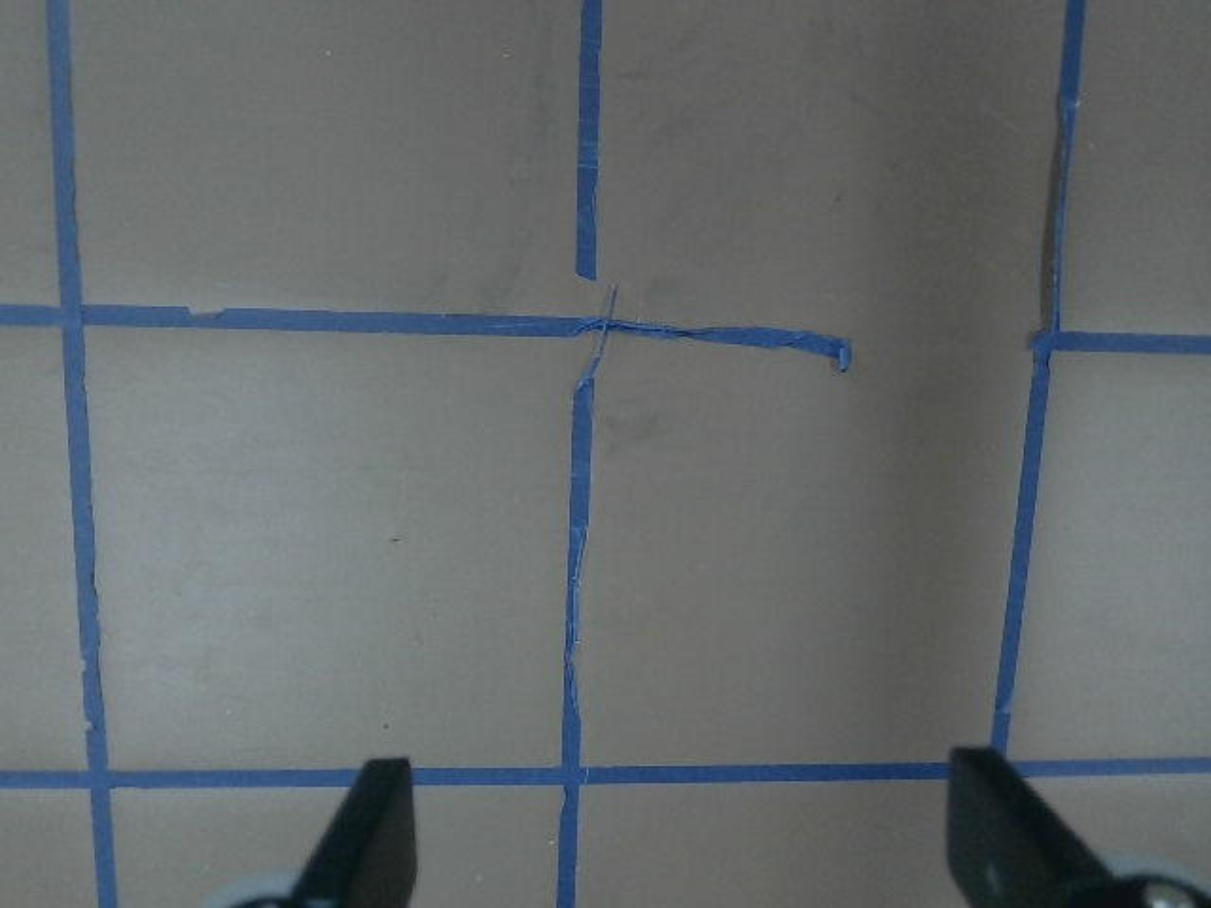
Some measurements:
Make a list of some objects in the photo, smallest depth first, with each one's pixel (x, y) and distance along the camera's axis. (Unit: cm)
- blue tape strip: [10, 314]; 41.6 cm
- blue tape strip: [587, 171]; 42.5 cm
- blue tape strip: [76, 432]; 42.8 cm
- blue tape strip: [1071, 53]; 43.1 cm
- blue tape strip: [583, 394]; 44.4 cm
- blue tape strip: [839, 349]; 44.9 cm
- blue tape strip: [1062, 341]; 45.7 cm
- blue tape strip: [29, 780]; 45.7 cm
- blue tape strip: [148, 778]; 46.2 cm
- blue tape strip: [422, 776]; 47.3 cm
- blue tape strip: [892, 770]; 49.3 cm
- blue tape strip: [1166, 765]; 50.5 cm

